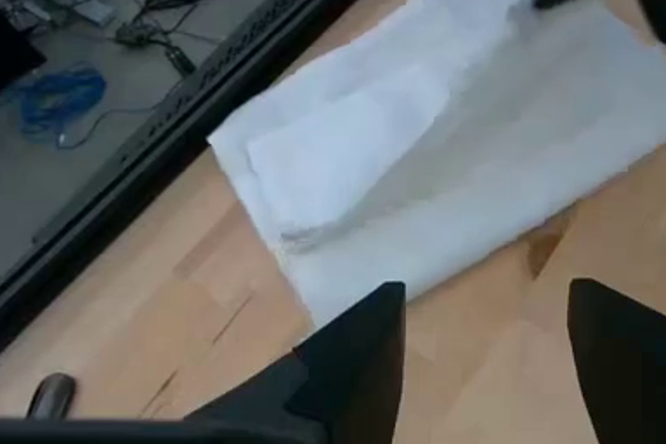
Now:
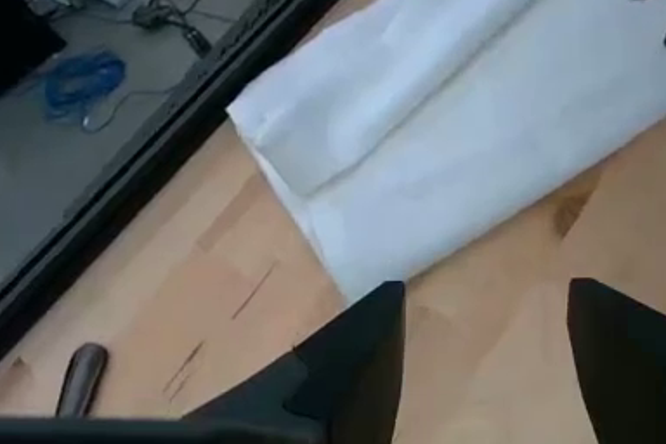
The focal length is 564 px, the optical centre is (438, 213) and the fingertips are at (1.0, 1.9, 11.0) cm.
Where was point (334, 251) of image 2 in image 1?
[312, 283]
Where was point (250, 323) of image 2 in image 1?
[226, 353]
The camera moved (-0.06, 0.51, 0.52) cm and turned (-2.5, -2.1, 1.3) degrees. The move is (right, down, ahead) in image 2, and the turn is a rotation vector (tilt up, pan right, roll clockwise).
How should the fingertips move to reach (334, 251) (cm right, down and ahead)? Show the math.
Same point in image 1: (312, 283)
Lens distortion: small
Without the rotation = (312, 283) rotated by (2.5, 2.1, -1.3) degrees = (335, 260)
Disparity in y = 260 - 251 = 9 px, too small to triangulate
Depth ≈ 28.3 cm
Right of the camera = (x - centre x) * depth / focal length = (334 - 438) * 28.3 / 564 = -5.2 cm
Down from the camera = (y - centre y) * depth / focal length = (251 - 213) * 28.3 / 564 = 1.9 cm
From the fingertips = (right, down, depth) - fingertips = (-5.2, 1.9, 28.3) - (1.0, 1.9, 11.0) = (-6.2, 0.0, 17.3) cm
Would the fingertips close on that exact spot? no
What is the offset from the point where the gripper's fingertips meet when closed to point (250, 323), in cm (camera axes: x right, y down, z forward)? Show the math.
Same point in image 1: (226, 353)
Lens distortion: small
Without the rotation = (226, 353) rotated by (2.5, 2.1, -1.3) degrees = (254, 330)
Disparity in y = 330 - 323 = 7 px, too small to triangulate
Depth ≈ 27.5 cm
Right of the camera = (x - centre x) * depth / focal length = (250 - 438) * 27.5 / 564 = -9.2 cm
Down from the camera = (y - centre y) * depth / focal length = (323 - 213) * 27.5 / 564 = 5.4 cm
From the fingertips = (right, down, depth) - fingertips = (-9.2, 5.4, 27.5) - (1.0, 1.9, 11.0) = (-10.2, 3.5, 16.5) cm
Would the fingertips close on that exact spot? no
